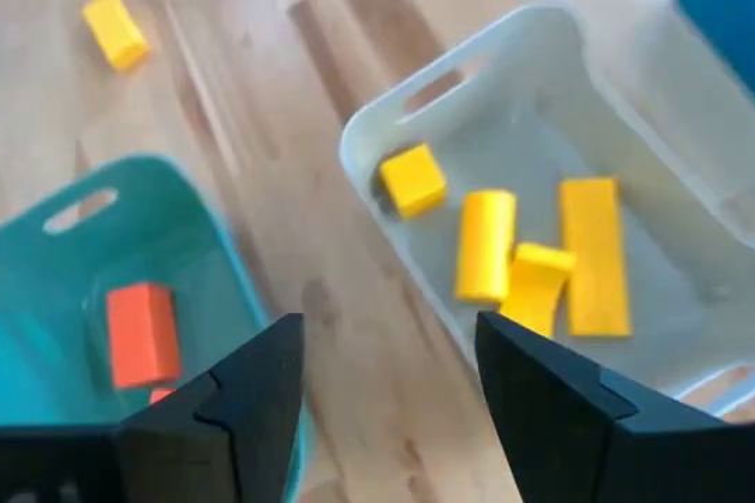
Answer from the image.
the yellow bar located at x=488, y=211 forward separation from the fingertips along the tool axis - 0.150 meters
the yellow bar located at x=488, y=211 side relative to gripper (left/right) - right
